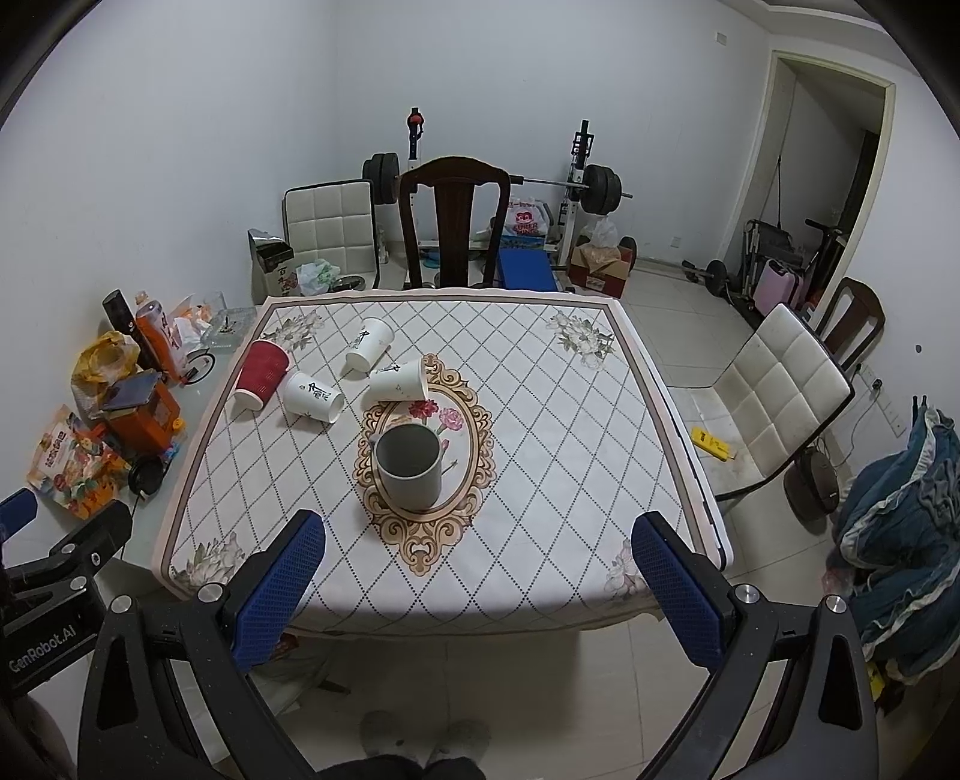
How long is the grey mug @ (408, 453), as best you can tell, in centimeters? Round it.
12cm.
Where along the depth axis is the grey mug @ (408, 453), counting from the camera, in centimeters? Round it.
48cm.
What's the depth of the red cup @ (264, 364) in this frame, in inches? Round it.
23in.
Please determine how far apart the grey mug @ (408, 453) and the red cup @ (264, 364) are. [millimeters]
337mm.
